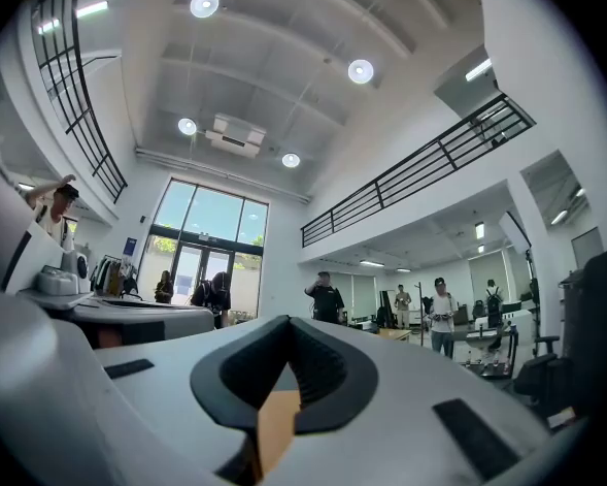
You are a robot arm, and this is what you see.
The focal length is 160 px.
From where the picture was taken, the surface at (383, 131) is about 2.80 m away.
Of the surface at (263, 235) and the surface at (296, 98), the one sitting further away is the surface at (263, 235).
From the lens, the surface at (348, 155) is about 3.63 m away.
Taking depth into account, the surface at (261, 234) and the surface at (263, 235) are 0.07 m apart.
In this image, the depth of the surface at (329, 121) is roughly 3.59 m.
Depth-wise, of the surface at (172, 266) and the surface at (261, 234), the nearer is the surface at (172, 266).
